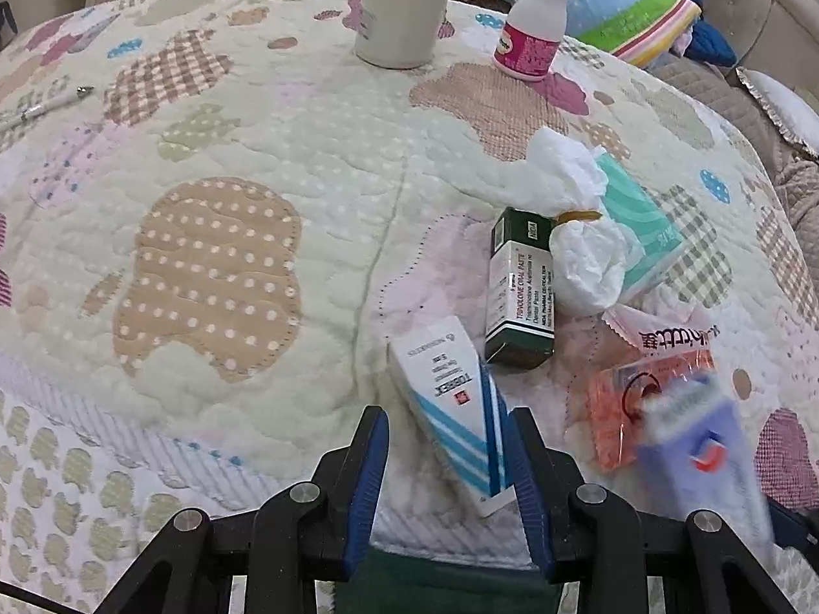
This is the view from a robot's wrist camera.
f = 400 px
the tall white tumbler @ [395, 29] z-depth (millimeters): 227
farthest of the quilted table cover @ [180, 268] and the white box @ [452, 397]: quilted table cover
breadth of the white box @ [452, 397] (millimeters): 29
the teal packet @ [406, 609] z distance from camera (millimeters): 115
